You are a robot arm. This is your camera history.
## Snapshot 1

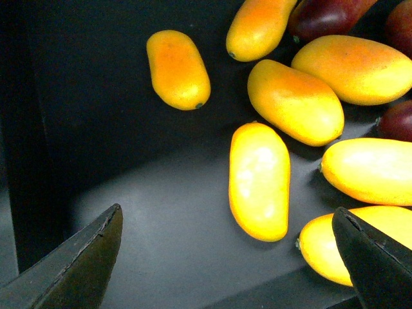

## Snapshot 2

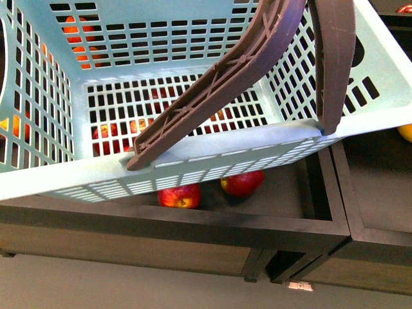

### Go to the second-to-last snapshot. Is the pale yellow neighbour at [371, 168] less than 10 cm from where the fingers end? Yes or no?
no

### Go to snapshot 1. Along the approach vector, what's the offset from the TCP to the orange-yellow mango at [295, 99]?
approx. 17.6 cm

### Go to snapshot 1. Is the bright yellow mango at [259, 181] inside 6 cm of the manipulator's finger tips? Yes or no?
no

